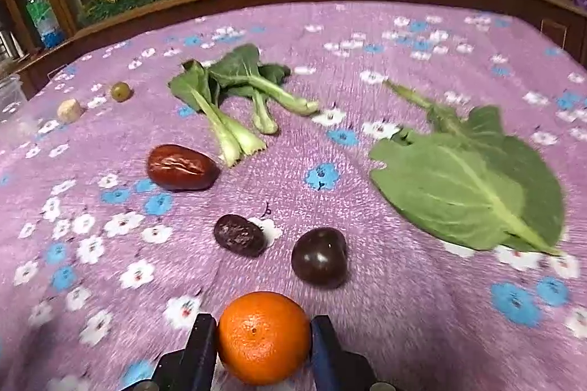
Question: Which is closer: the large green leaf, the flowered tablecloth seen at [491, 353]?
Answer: flowered tablecloth

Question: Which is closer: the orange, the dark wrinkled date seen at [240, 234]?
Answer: orange

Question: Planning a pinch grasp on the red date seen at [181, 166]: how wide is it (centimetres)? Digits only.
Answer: 2.9

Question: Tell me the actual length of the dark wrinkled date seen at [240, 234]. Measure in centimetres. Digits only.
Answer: 2.9

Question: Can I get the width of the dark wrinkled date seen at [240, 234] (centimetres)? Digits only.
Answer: 1.8

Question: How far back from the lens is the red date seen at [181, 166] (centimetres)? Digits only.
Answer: 20.9

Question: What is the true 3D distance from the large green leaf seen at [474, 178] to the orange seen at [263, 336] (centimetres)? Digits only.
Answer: 14.3

